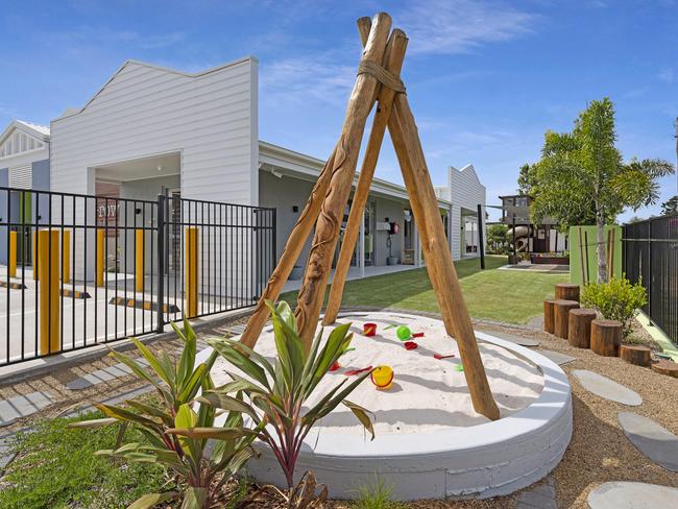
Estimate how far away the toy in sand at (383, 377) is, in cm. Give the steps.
Edges: (382, 365), (382, 389)
Physical span ≈ 18.0 cm
Span in pixels = 389 - 365 = 24 px
Focal length ≈ 380 px
Depth = focal length × physical span / span in pixels = 380 × 18.0 / 24 = 285.0 cm
